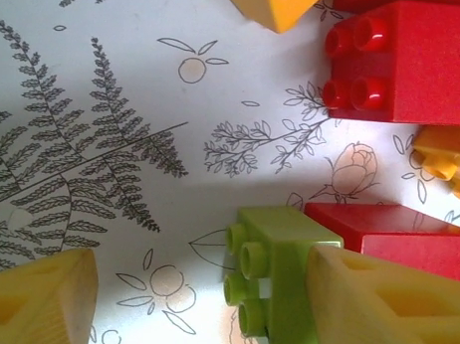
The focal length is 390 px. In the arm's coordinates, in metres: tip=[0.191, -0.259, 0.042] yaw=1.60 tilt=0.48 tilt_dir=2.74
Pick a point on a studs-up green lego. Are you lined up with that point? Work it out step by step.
Studs-up green lego: at (272, 239)
Where the gripper would land: (181, 230)
Offset right in the picture ≈ 0.018 m
Offset up in the picture ≈ 0.004 m
Picture right, in the arm's axes = (cos(yaw), sin(yaw)) = (cos(1.60), sin(1.60)) = (-0.029, 1.000)
Picture up, in the arm's axes = (-sin(yaw), cos(yaw)) = (-1.000, -0.029)
Move = offset right · picture right + offset up · picture up = 0.018 · (-0.029, 1.000) + 0.004 · (-1.000, -0.029) = (-0.005, 0.018) m
New position = tip + move = (0.191, -0.259) + (-0.005, 0.018) = (0.186, -0.241) m
Distance to move = √((-0.005)² + 0.018²) = 0.019 m
Lined up (within 0.02 m)? 0.019 < 0.02, so yes
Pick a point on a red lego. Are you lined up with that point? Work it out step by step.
Red lego: at (395, 234)
Where the gripper would land: (181, 230)
Offset right in the picture ≈ 0.052 m
Offset up in the picture ≈ 0.003 m
Picture right, in the arm's axes = (cos(yaw), sin(yaw)) = (cos(1.60), sin(1.60)) = (-0.029, 1.000)
Picture up, in the arm's axes = (-sin(yaw), cos(yaw)) = (-1.000, -0.029)
Move = offset right · picture right + offset up · picture up = 0.052 · (-0.029, 1.000) + 0.003 · (-1.000, -0.029) = (-0.005, 0.052) m
New position = tip + move = (0.191, -0.259) + (-0.005, 0.052) = (0.186, -0.207) m
Distance to move = √((-0.005)² + 0.052²) = 0.052 m
Lined up (within 0.02 m)? 0.052 ≥ 0.02, so no
